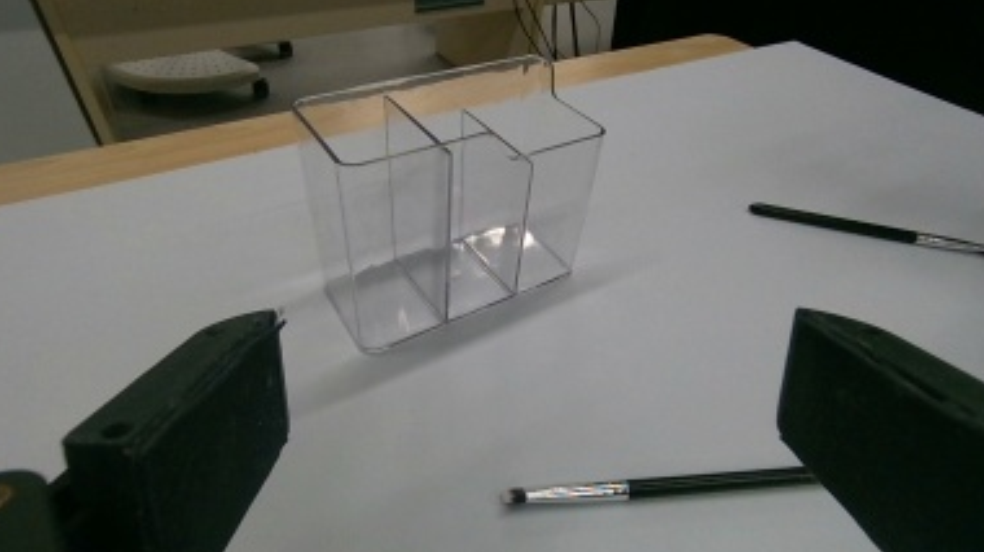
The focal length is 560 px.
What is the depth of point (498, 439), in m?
0.235
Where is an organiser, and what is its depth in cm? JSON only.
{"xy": [449, 206], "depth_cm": 22.7}
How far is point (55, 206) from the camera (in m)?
0.337
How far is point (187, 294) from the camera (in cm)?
28.8
